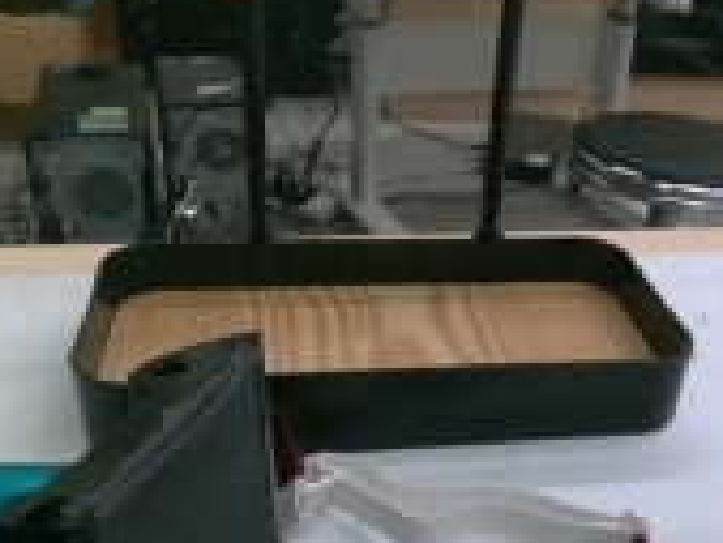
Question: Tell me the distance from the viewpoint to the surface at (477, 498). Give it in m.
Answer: 0.3

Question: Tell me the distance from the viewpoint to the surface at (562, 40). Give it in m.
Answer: 2.0

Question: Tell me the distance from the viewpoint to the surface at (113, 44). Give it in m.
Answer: 2.6

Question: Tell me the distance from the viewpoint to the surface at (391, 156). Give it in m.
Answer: 2.4

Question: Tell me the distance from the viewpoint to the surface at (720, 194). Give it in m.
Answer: 1.2

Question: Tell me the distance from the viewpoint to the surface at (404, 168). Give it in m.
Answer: 2.4

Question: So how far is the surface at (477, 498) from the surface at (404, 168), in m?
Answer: 2.1

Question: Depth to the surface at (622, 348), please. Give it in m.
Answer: 0.3

